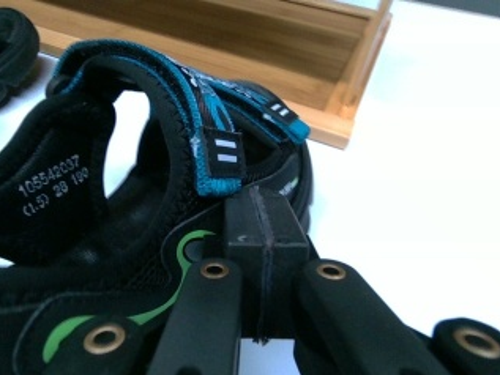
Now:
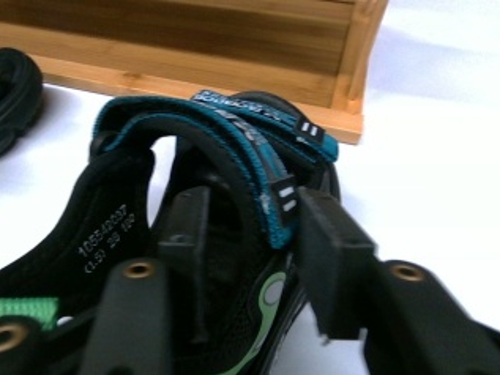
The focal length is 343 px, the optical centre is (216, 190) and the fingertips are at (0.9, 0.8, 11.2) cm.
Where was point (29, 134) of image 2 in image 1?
[22, 95]
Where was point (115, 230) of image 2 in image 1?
[64, 180]
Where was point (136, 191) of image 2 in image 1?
[94, 146]
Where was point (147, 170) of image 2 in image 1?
[105, 125]
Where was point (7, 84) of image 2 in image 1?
[3, 41]
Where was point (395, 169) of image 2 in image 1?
[376, 176]
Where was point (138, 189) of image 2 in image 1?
[96, 145]
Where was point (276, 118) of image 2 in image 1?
[247, 96]
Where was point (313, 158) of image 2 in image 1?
[278, 137]
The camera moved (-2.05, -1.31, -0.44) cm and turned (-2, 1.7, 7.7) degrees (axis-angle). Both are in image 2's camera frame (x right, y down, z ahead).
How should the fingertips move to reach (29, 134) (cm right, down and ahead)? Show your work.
Match in image 1: (22, 95)
Lens distortion: small
Without the rotation = (22, 95) rotated by (2, -1.7, -7.7) degrees = (-6, 109)
Parallax in x = -6 - 29 = -35 px
Pixels from centre = -6 - 216 = -222 px
Depth = (focal length × move right - pixels from centre × move ahead) / parallax = (343 × (-2.05) - (-222) × (-0.44)) / (-35) = (-703.15 - 97.68) / (-35) = -800.83 / (-35) = 22.9 cm
Right of the camera = (x - centre x) × depth / focal length = (29 - 216) × 22.9 / 343 = -12.5 cm
Down from the camera = (y - centre y) × depth / focal length = (134 - 190) × 22.9 / 343 = -3.7 cm
From the fingertips = (right, down, depth) - fingertips = (-12.5, -3.7, 22.9) - (0.9, 0.8, 11.2) = (-13.4, -4.5, 11.7) cm
Between the fingers? no
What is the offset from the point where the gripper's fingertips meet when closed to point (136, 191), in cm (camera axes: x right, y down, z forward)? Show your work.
Match in image 1: (94, 146)
Lens distortion: small
Without the rotation = (94, 146) rotated by (2, -1.7, -7.7) degrees = (76, 151)
Parallax in x = 76 - 136 = -60 px
Pixels from centre = 76 - 216 = -140 px
Depth = (focal length × move right - pixels from centre × move ahead) / parallax = (343 × (-2.05) - (-140) × (-0.44)) / (-60) = (-703.15 - 61.6) / (-60) = -764.75 / (-60) = 12.7 cm
Right of the camera = (x - centre x) × depth / focal length = (136 - 216) × 12.7 / 343 = -3.0 cm
Down from the camera = (y - centre y) × depth / focal length = (191 - 190) × 12.7 / 343 = 0.0 cm
From the fingertips = (right, down, depth) - fingertips = (-3.0, 0.0, 12.7) - (0.9, 0.8, 11.2) = (-3.9, -0.8, 1.5) cm
Between the fingers? no
